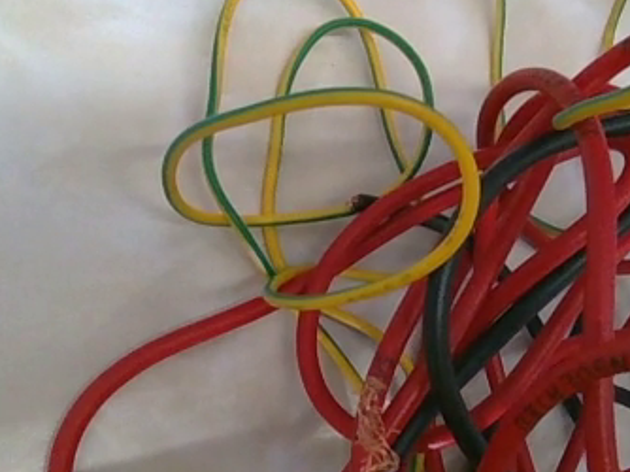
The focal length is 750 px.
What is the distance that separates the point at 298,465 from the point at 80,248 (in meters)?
0.047

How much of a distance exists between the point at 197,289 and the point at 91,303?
1.6cm

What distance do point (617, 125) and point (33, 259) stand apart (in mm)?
81

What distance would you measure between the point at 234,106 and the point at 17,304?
0.151 feet

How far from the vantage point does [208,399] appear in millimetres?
114

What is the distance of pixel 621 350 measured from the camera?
6.7 cm

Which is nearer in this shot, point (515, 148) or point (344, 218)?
point (515, 148)

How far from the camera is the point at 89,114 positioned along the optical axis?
0.373ft

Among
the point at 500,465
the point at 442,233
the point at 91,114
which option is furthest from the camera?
the point at 442,233

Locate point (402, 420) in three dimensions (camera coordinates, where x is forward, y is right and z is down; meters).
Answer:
(0.092, 0.011, 0.023)

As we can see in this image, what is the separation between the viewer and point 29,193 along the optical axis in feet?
0.354

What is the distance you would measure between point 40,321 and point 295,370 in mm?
39

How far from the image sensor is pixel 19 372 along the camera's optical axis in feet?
0.338

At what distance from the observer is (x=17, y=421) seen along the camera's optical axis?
10.2 cm

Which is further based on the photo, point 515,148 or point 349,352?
point 349,352

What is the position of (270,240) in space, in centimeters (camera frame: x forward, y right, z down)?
(12.2, -0.7, 0.1)

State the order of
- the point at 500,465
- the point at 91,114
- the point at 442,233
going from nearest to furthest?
the point at 500,465 < the point at 91,114 < the point at 442,233

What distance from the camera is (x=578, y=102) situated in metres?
0.090

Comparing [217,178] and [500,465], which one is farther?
[217,178]

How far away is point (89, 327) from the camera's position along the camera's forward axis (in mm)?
108

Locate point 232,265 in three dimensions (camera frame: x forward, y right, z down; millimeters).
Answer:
(119, -13, 5)

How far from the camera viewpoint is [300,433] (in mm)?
119

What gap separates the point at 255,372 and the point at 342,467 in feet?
0.071
